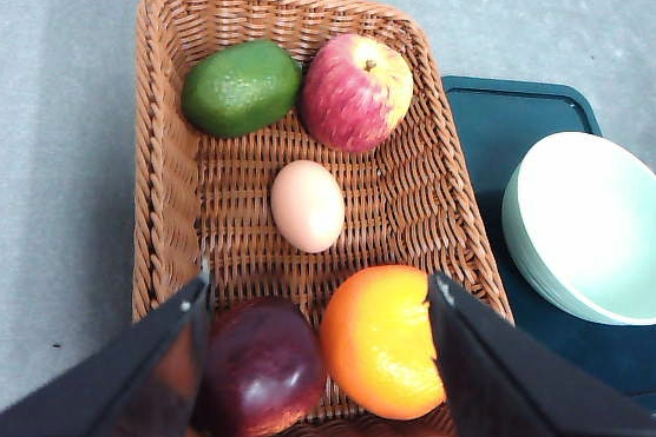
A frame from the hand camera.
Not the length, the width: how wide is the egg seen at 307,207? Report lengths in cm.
4.4 cm
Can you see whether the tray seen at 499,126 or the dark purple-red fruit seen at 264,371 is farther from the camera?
The tray
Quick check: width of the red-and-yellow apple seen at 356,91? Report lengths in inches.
2.7 in
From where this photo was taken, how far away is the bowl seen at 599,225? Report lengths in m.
0.421 m
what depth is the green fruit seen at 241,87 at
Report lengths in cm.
31.8 cm
